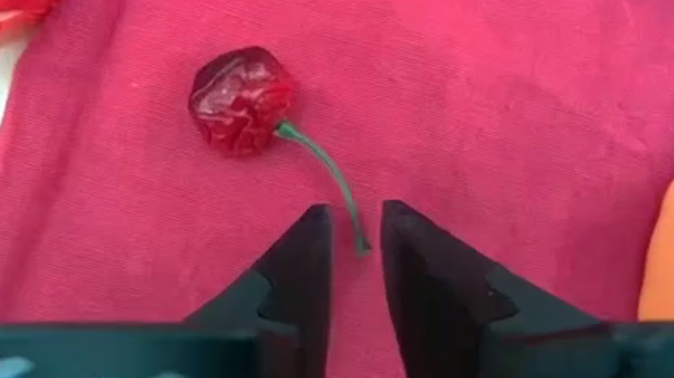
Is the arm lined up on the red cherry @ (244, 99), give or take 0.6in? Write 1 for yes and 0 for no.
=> 0
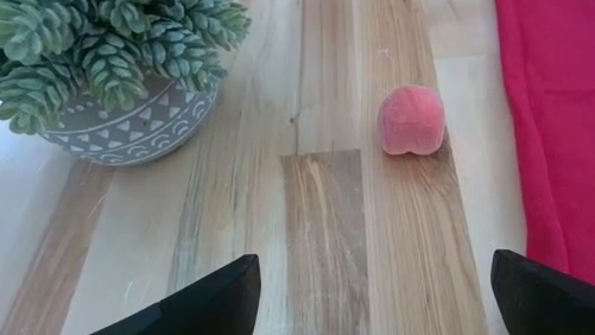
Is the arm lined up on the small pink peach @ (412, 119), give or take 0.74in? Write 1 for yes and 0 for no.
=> 0
